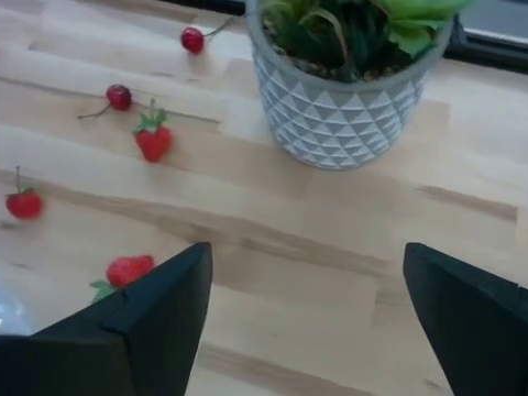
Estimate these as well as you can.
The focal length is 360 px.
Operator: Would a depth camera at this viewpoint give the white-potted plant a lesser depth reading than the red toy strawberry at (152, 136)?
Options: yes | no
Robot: yes
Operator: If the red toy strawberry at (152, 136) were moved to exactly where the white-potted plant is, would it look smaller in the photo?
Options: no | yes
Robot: no
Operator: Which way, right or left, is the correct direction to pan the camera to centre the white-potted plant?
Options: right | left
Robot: right
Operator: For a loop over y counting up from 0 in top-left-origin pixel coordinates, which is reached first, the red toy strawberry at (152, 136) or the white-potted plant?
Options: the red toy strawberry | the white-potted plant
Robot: the white-potted plant
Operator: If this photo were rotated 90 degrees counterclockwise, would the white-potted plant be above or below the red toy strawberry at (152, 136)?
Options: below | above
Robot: above
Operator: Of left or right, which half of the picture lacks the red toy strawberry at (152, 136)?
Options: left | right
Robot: right
